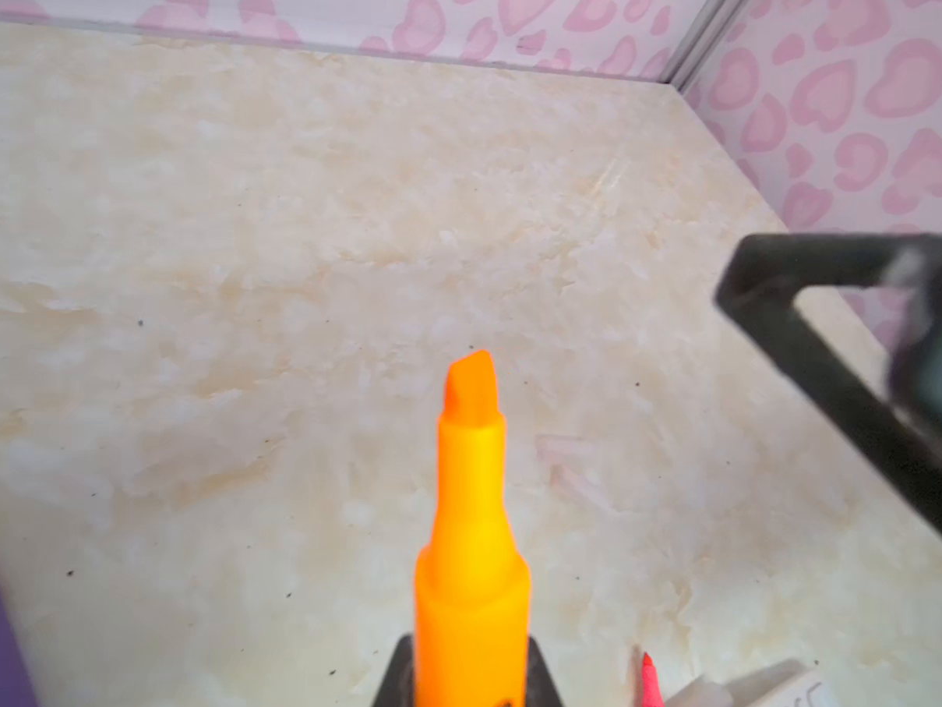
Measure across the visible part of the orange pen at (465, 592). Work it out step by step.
Real size: about 1.4 cm
Edge pixels: (415, 592), (529, 594)
Apparent size = sqrt((529 - 415)^2 + (594 - 592)^2) = 114 px
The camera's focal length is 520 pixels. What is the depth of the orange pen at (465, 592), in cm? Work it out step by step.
Depth = focal length * real size / apparent size = 520 * 1.4 / 114 = 6.4 cm
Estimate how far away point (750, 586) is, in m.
0.349
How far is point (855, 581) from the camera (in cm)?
38.4
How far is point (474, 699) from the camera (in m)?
0.065
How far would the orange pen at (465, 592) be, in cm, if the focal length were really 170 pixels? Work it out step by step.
Depth = focal length * real size / apparent size = 170 * 1.4 / 114 = 2.1 cm
